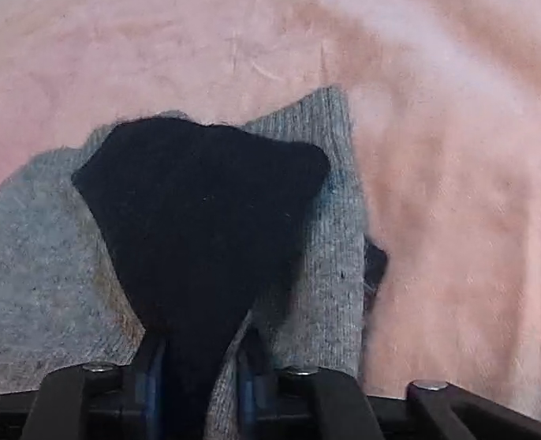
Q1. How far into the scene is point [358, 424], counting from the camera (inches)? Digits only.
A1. 3.1

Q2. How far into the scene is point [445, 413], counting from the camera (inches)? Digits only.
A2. 3.2

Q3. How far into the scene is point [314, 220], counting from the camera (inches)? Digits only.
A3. 5.7

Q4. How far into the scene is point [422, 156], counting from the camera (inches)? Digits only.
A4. 7.0

